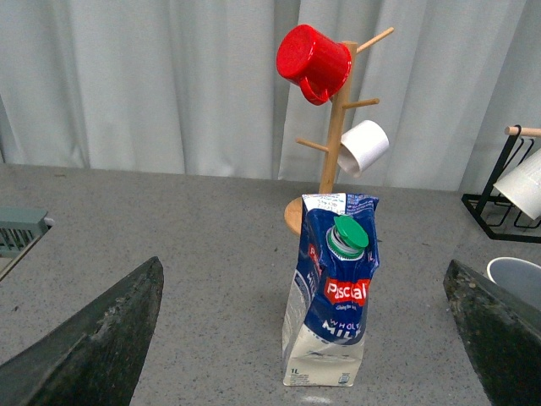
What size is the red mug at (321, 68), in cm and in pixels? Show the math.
True span ≈ 9.2 cm
Opposite edges: (287, 36), (341, 86)
Apparent span = √((341 - 287)² + (86 - 36)²) = 74 px
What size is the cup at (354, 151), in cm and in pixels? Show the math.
True span ≈ 9.4 cm
Opposite edges: (340, 166), (380, 127)
Apparent span = √((380 - 340)² + (166 - 127)²) = 56 px
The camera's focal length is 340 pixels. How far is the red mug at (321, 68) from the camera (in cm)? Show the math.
Distance from the camera = focal length × true span / apparent span = 340 × 9.2 / 74 = 42.3 cm
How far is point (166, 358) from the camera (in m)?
0.370
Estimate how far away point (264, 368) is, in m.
0.368
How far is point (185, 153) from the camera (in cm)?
70.2
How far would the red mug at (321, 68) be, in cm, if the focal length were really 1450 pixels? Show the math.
Distance from the camera = focal length × true span / apparent span = 1450 × 9.2 / 74 = 180.3 cm
